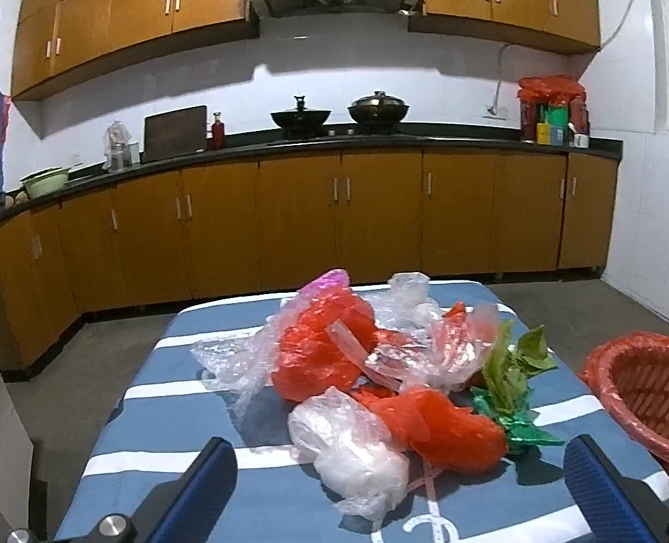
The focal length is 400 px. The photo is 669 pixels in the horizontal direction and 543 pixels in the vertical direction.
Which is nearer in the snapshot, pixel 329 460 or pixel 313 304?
pixel 329 460

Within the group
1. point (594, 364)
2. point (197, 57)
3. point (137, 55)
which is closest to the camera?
point (594, 364)

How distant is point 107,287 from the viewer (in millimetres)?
1910

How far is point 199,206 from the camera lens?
71.89 inches

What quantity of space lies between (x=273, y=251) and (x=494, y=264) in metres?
1.138

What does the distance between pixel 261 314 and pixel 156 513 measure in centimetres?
56.8

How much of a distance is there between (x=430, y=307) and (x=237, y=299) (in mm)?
366

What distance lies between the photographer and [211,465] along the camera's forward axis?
9.4cm

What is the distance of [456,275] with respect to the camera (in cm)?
199.3

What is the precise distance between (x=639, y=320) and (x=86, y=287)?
113.80 inches

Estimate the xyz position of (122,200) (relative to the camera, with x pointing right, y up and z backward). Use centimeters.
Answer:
(-107.7, 38.7, -178.4)

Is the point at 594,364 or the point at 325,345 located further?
the point at 594,364

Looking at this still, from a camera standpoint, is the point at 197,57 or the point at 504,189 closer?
the point at 504,189

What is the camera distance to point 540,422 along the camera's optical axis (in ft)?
1.078

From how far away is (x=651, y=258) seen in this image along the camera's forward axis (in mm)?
1578

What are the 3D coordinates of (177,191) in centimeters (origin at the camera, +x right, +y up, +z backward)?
(-76.5, 40.4, -179.6)

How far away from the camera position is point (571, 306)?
66.83 inches

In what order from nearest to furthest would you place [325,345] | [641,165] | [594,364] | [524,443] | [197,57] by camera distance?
[524,443] → [325,345] → [594,364] → [641,165] → [197,57]

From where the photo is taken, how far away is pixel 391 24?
2.076 metres

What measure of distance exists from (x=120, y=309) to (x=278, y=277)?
97.6cm

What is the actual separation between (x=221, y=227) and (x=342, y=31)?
1.361m

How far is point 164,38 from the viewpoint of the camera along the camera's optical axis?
174.8cm

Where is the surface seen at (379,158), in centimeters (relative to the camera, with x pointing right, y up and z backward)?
(19.2, 53.2, -179.8)
